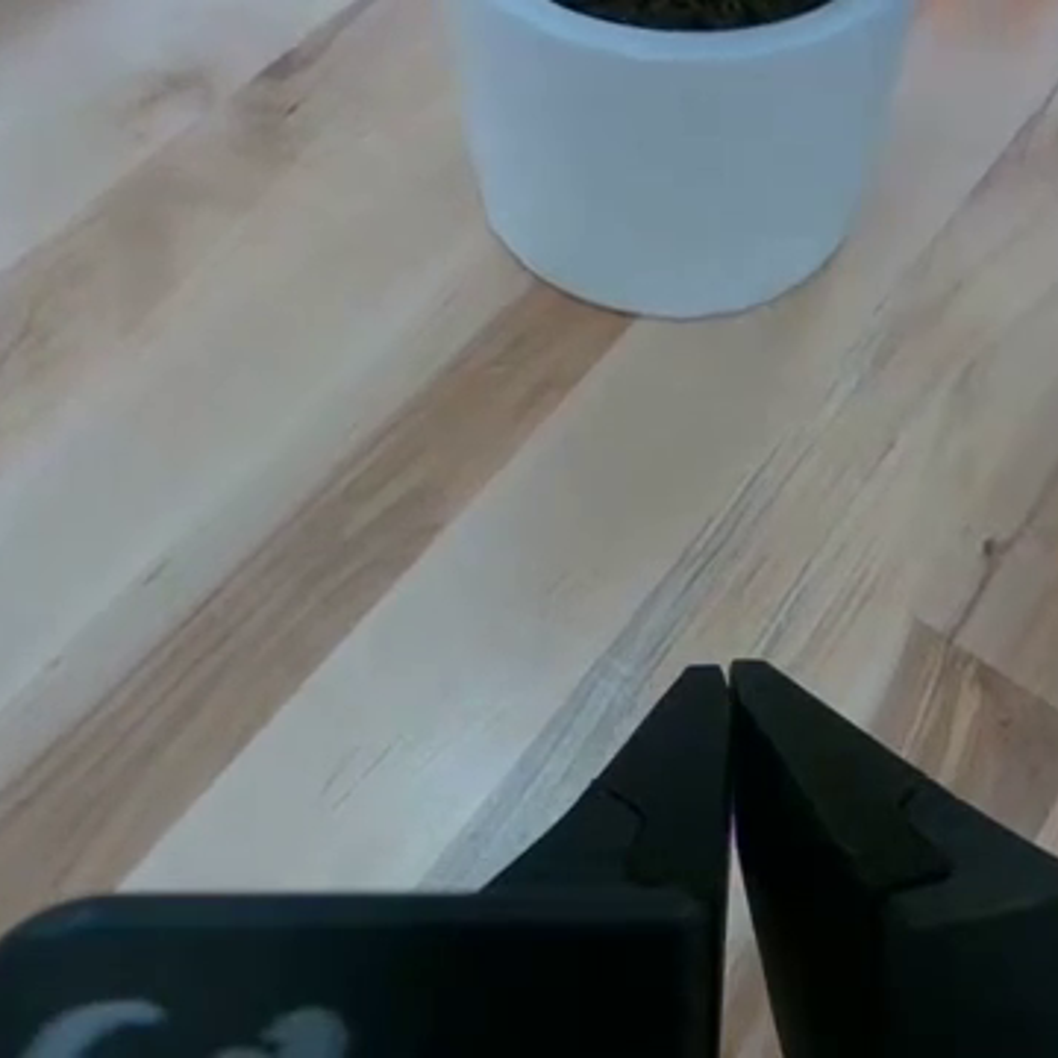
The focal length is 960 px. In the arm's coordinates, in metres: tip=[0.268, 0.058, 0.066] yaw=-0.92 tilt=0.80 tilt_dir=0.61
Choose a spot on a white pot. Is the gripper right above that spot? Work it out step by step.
White pot: at (686, 133)
Where the gripper would land: (674, 819)
Gap right in the picture ≈ 0.000 m
Gap up in the picture ≈ 0.113 m
Picture right, in the arm's axes = (cos(yaw), sin(yaw)) = (cos(-0.92), sin(-0.92)) = (0.606, -0.796)
Picture up, in the arm's axes = (-sin(yaw), cos(yaw)) = (0.796, 0.606)
Move = gap right × picture right + gap up × picture up = 0.000 × (0.606, -0.796) + 0.113 × (0.796, 0.606) = (0.090, 0.068) m
New position = tip + move = (0.268, 0.058) + (0.090, 0.068) = (0.358, 0.126) m
Distance to move = √(0.090² + 0.068²) = 0.113 m
Lined up (within 0.02 m)? 0.113 ≥ 0.02, so no
